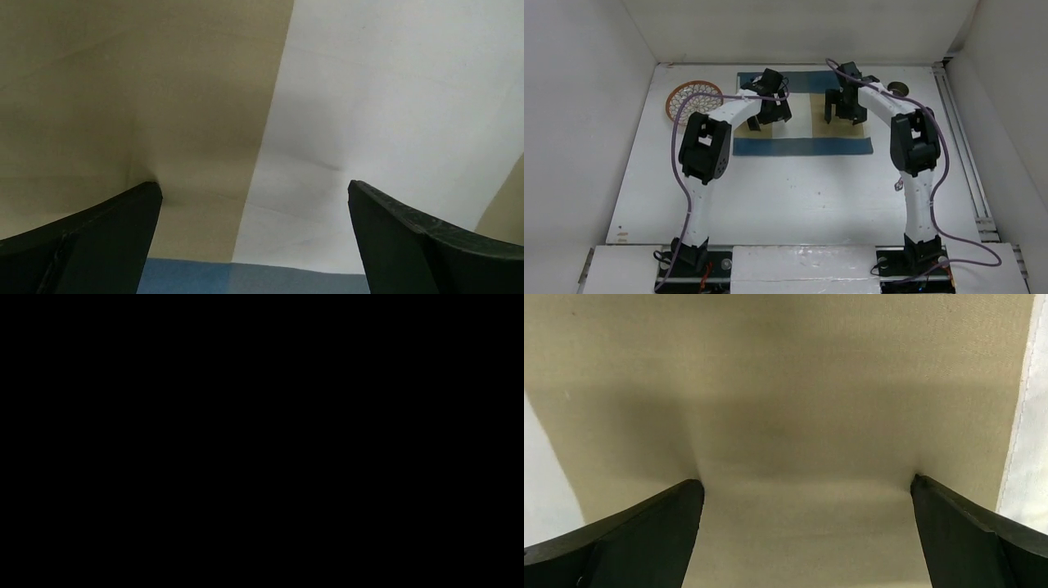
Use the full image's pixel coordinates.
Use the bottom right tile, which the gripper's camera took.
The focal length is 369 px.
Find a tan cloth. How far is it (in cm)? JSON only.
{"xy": [801, 352], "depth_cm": 13.2}
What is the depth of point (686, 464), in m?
0.155
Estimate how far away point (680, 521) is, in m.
0.126
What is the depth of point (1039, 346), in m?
0.127
